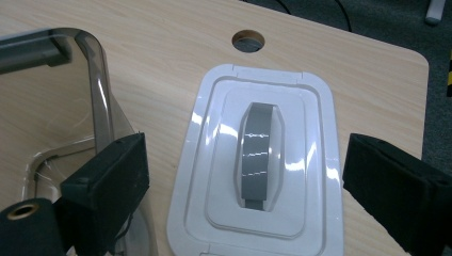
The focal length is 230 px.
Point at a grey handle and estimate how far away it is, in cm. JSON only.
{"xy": [261, 155], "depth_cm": 21.7}
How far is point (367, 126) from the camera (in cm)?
28.0
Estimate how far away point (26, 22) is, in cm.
37.6
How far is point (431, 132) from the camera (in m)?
0.957
